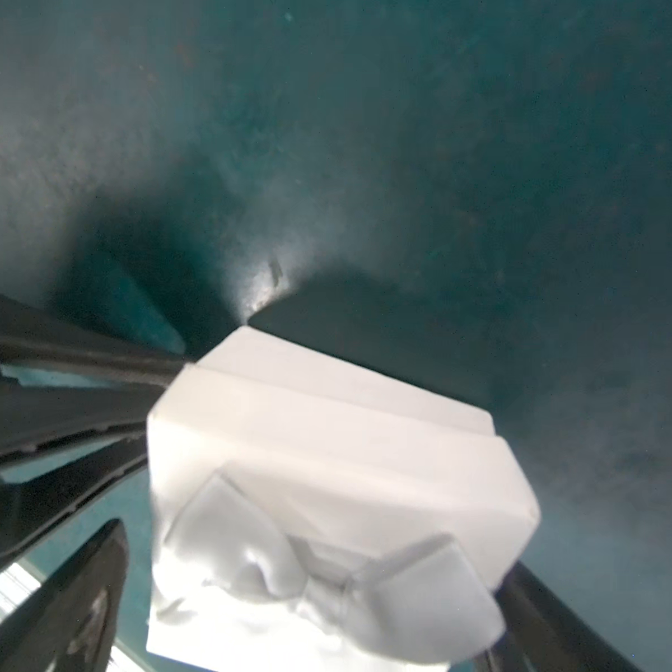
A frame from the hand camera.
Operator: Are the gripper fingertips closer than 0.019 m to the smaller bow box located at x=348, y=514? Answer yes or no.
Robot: No
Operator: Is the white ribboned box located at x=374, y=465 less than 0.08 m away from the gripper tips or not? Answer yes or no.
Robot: Yes
